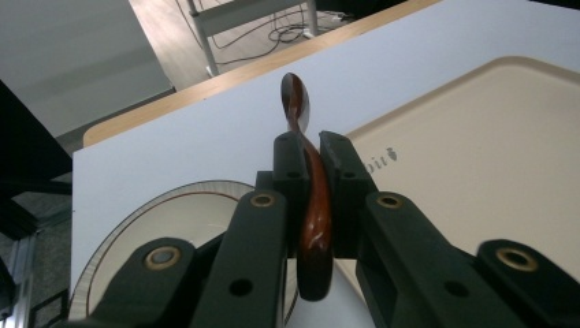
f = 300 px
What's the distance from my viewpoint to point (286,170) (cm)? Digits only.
9.1

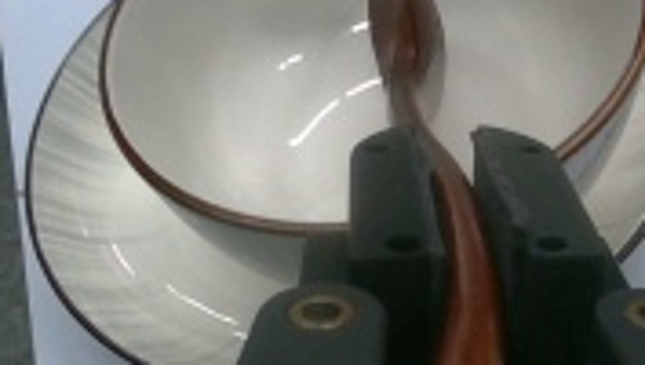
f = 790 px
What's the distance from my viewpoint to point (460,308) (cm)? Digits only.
8.7

